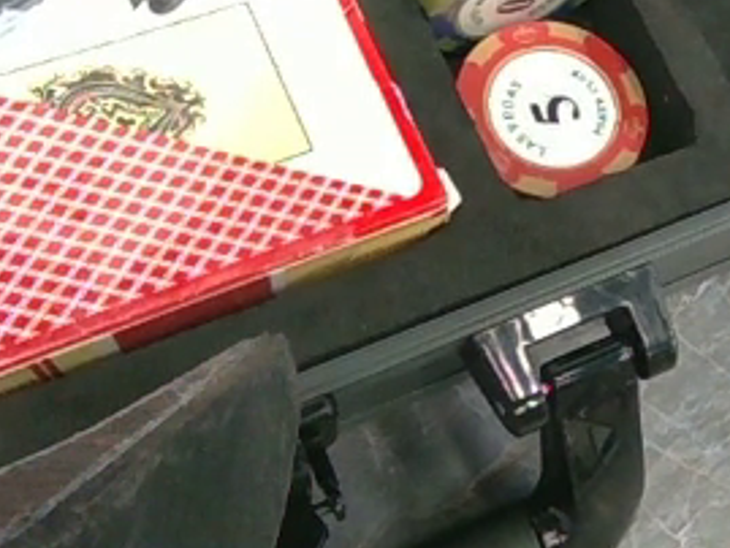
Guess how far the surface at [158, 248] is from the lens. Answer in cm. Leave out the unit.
20.0
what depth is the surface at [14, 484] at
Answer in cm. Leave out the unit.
10.7
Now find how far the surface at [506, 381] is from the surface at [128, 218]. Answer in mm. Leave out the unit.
67
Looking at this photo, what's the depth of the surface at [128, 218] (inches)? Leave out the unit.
7.9
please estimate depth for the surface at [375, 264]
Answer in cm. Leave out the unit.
20.7
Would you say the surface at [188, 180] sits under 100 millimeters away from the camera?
Nope.
